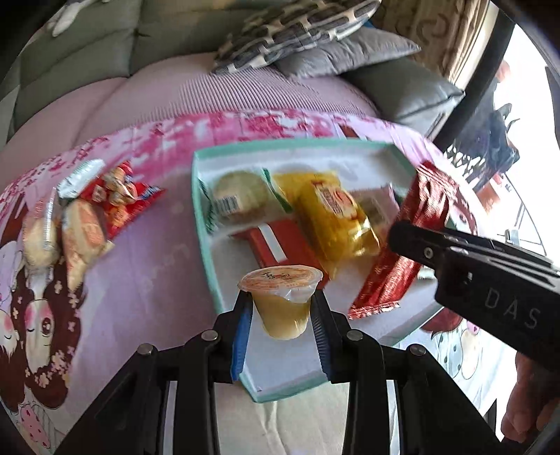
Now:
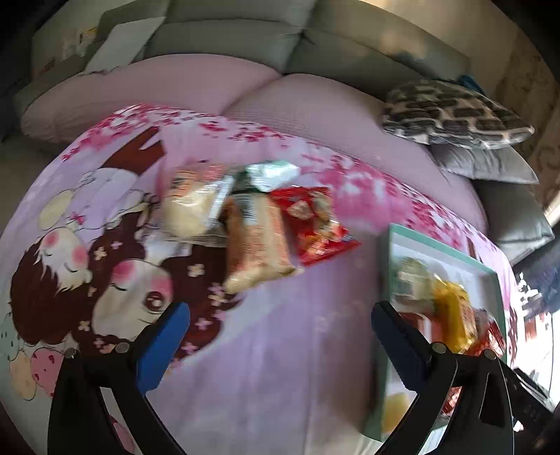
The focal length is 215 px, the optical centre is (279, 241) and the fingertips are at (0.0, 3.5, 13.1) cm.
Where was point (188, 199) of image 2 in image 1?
[31, 236]
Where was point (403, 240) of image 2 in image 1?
[217, 161]
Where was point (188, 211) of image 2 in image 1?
[33, 245]
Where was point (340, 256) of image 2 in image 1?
[148, 212]
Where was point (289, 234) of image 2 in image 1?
[101, 218]
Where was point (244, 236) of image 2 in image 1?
[65, 241]
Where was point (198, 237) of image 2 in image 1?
[50, 260]
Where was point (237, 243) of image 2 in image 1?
[64, 249]
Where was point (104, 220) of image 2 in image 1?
[9, 287]
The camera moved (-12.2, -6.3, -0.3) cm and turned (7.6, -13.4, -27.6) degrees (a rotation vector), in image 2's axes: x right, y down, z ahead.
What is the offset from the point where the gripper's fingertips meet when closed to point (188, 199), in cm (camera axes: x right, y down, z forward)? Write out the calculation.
Match in image 1: (31, 236)
Lens distortion: too large to triangulate
Depth ≈ 16.3 cm
Right of the camera ≈ -7.5 cm
Down from the camera ≈ -3.4 cm
From the fingertips = (right, down, depth) − fingertips = (-7.5, -3.4, 16.3) − (0.0, 3.5, 13.1) = (-7.5, -6.9, 3.2) cm
Between the fingers? no
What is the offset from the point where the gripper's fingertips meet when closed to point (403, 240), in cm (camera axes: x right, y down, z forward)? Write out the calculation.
Match in image 1: (217, 161)
Lens distortion: too large to triangulate
Depth ≈ 23.6 cm
Right of the camera ≈ 15.4 cm
Down from the camera ≈ -0.1 cm
From the fingertips = (right, down, depth) − fingertips = (15.4, -0.1, 23.6) − (0.0, 3.5, 13.1) = (15.4, -3.6, 10.5) cm
Between the fingers? no
